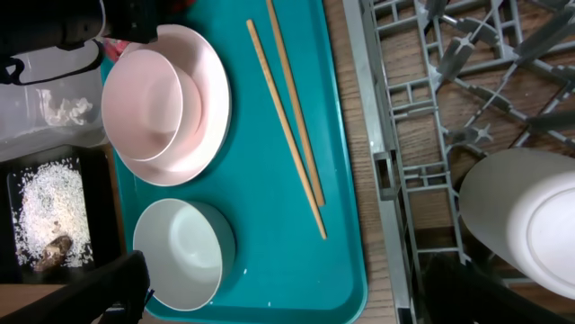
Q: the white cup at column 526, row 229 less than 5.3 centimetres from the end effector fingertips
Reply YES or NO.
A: NO
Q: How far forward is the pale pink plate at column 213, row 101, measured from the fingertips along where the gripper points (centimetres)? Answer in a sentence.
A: Along the tool axis, the pale pink plate at column 213, row 101 sits beyond the tool tip by 24.3 centimetres.
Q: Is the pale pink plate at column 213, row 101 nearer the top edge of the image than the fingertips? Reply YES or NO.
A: YES.
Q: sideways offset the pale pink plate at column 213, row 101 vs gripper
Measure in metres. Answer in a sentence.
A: I need to move sideways to line up with the pale pink plate at column 213, row 101, and the move is 0.079 metres to the left.
